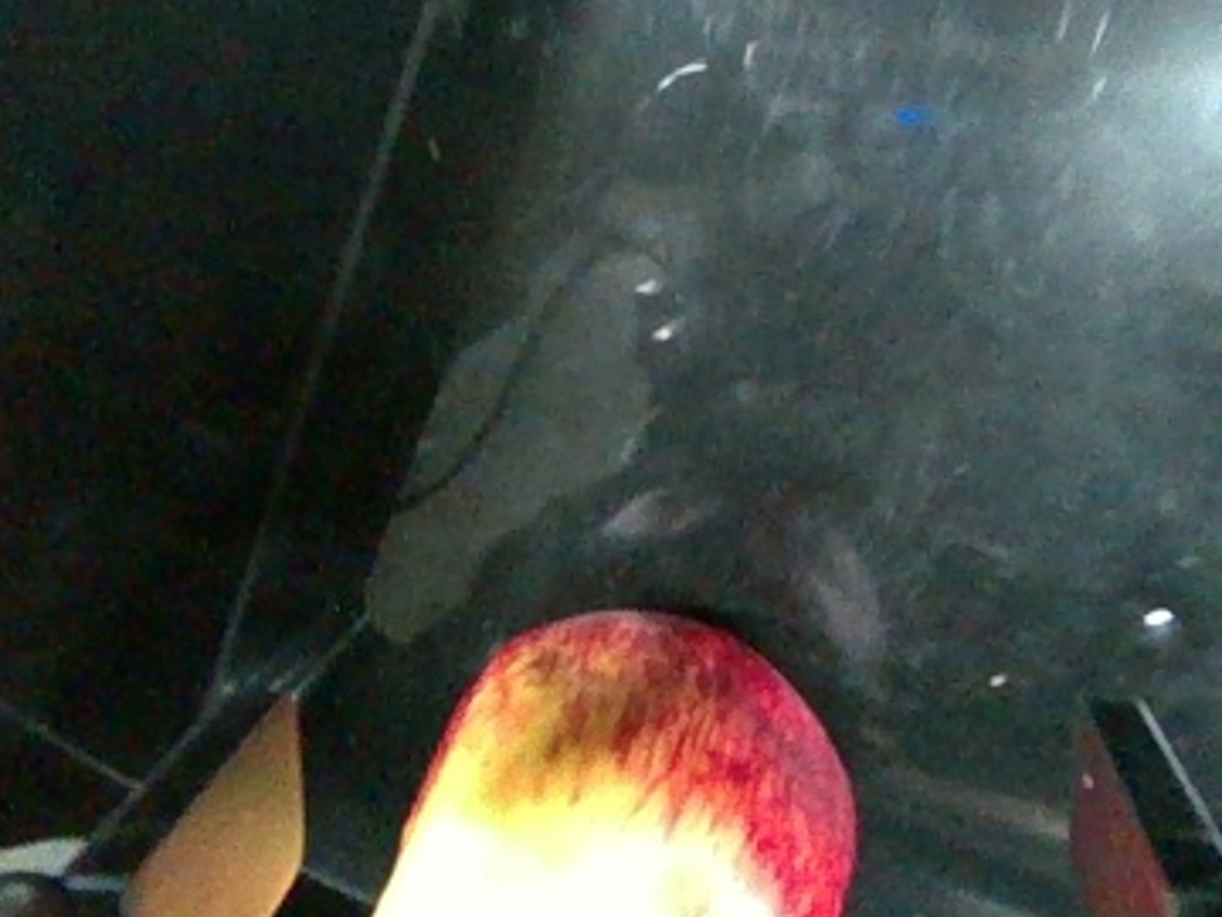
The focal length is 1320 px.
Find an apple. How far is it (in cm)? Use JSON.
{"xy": [616, 888], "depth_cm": 16.3}
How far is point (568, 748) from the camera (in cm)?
17.3
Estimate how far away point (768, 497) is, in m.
0.219
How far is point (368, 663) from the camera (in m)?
0.235
